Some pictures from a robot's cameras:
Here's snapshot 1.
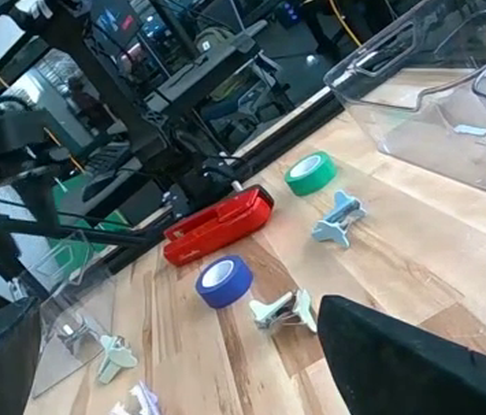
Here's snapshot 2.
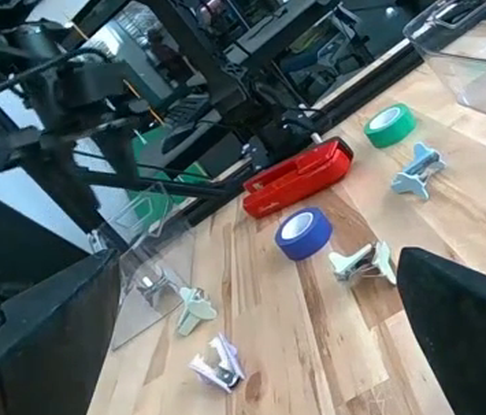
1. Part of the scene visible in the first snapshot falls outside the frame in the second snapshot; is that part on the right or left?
right
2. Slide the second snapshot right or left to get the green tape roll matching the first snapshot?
left
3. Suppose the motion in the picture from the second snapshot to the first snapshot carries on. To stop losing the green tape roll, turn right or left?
left
